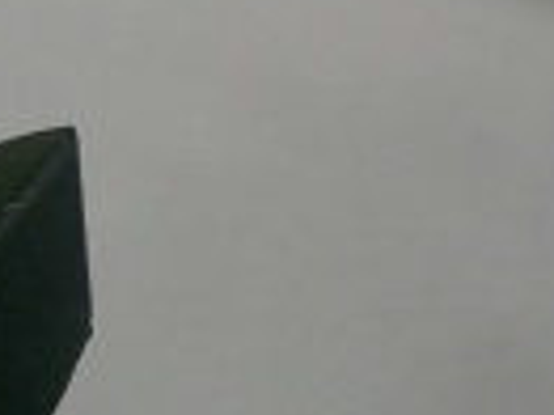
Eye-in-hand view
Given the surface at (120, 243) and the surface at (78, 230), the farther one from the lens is the surface at (120, 243).
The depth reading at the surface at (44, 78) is 21.3 cm.
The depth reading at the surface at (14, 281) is 8.2 cm.
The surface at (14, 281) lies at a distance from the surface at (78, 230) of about 1.7 cm.
